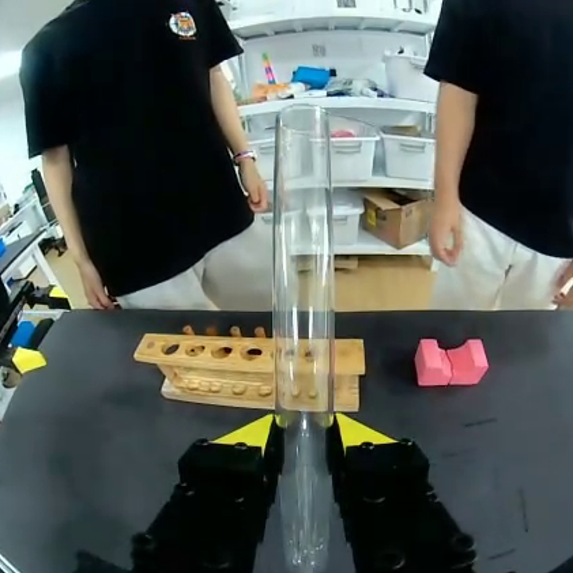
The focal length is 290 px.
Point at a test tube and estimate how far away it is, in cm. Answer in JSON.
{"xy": [301, 176], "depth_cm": 10.1}
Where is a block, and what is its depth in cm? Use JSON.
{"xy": [432, 362], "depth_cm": 29.9}
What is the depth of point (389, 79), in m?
1.018
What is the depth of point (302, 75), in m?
1.100
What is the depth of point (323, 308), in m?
0.101
